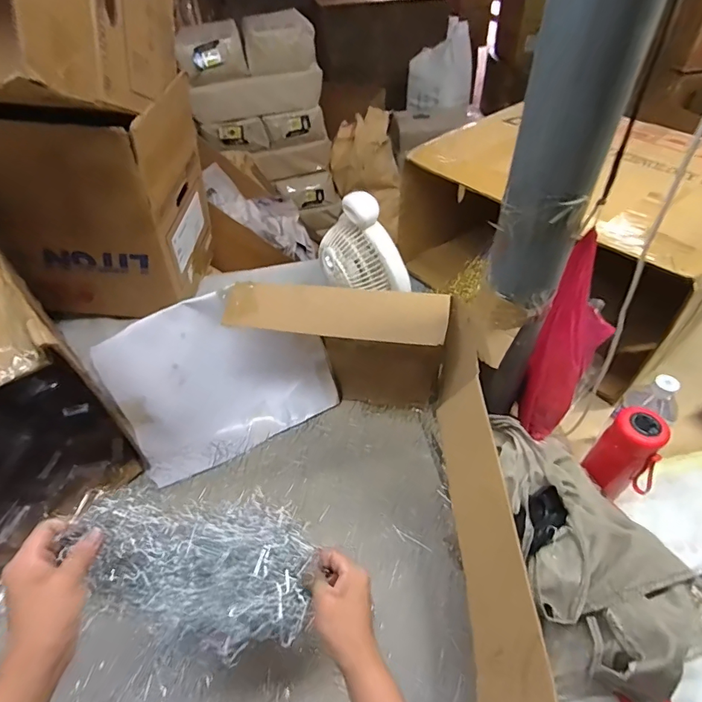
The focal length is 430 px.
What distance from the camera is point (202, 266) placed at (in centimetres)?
115.5

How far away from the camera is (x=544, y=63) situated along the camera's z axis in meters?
0.370

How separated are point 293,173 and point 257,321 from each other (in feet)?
5.201

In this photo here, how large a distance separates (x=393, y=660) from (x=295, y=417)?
16.75 inches

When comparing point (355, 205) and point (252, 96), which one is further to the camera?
point (252, 96)

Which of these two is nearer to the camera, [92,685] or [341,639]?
[341,639]

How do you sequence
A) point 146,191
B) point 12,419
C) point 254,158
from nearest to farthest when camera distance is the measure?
point 12,419, point 146,191, point 254,158

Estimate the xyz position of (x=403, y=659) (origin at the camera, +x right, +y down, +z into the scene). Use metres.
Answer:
(0.070, 0.416, 0.576)

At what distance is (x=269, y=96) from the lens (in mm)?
1795

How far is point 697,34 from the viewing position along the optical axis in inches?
61.41

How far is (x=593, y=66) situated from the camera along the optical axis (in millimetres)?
345

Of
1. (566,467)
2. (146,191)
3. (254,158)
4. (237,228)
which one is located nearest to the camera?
(566,467)

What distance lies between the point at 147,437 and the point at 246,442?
18.3 cm

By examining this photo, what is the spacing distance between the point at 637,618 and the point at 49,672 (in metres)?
0.580

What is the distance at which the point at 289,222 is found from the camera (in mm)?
1537

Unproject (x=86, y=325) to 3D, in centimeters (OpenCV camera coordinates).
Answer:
(-66.4, -6.3, 107.3)

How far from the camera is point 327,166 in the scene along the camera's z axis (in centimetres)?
209.0

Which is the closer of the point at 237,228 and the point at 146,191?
the point at 146,191

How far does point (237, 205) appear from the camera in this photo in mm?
1326

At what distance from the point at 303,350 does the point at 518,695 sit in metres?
0.617

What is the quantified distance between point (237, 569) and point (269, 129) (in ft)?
6.193

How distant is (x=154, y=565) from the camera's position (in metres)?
0.423

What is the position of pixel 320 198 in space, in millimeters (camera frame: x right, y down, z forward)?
(-151, -757, 2115)
